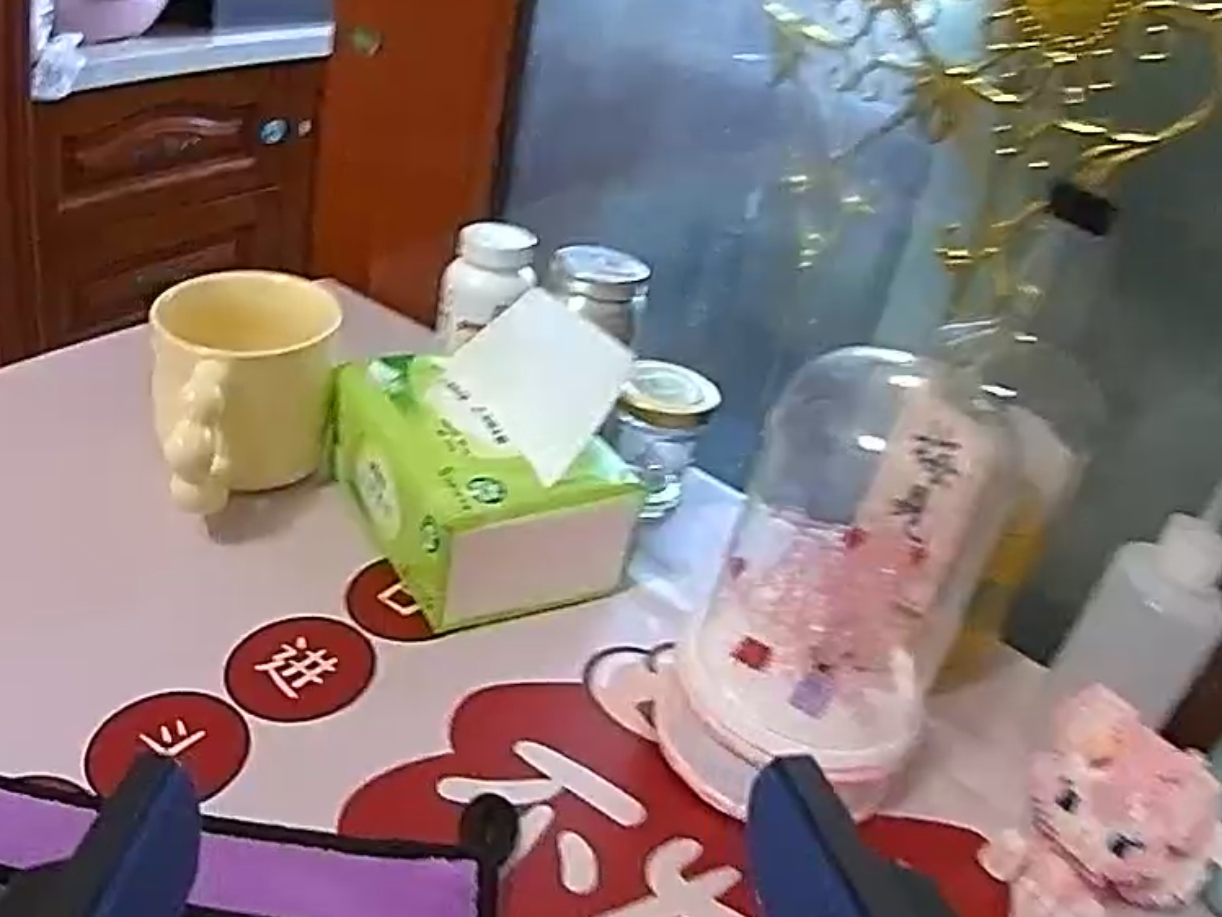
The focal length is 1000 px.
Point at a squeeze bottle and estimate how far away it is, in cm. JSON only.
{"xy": [1139, 593], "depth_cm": 34.8}
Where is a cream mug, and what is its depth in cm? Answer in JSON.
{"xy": [250, 380], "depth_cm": 44.2}
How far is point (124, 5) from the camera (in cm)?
126.4
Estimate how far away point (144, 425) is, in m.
0.530
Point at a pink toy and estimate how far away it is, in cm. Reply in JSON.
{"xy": [1123, 821], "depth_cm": 30.1}
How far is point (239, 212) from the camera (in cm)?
155.9
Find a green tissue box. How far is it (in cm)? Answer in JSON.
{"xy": [487, 495], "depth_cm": 40.5}
